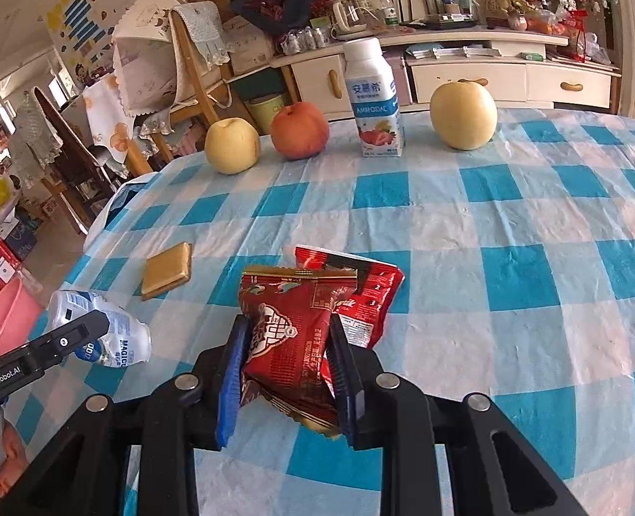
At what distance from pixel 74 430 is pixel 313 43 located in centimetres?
147.6

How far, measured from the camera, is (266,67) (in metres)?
1.304

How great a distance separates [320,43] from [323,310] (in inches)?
55.29

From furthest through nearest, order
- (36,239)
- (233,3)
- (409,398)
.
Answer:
1. (36,239)
2. (233,3)
3. (409,398)

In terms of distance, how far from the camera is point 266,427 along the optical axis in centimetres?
16.4

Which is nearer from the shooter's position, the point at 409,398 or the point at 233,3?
the point at 409,398

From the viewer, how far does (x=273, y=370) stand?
0.101 meters

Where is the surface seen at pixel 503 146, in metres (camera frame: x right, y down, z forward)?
(0.220, -0.126, 0.290)

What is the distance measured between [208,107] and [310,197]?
4.140 ft

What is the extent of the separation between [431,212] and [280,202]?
16.0 centimetres

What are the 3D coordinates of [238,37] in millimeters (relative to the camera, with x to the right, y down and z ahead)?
(-400, -1179, 1278)

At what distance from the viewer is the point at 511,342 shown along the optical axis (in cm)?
15.6

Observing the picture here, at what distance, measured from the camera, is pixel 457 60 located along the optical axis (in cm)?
100.6

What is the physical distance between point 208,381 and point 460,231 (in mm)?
217

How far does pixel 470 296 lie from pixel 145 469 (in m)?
0.201

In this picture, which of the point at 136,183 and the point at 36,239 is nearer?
the point at 136,183

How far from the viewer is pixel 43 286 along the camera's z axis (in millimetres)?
1444

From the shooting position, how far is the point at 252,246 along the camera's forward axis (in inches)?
11.31

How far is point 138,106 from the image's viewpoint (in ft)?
3.967

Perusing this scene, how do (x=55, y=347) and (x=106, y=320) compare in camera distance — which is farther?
(x=106, y=320)

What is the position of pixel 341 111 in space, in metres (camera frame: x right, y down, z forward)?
(0.129, -0.704, 1.355)

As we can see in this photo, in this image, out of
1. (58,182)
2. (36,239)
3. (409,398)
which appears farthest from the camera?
(36,239)

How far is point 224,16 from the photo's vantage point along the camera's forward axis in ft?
4.177
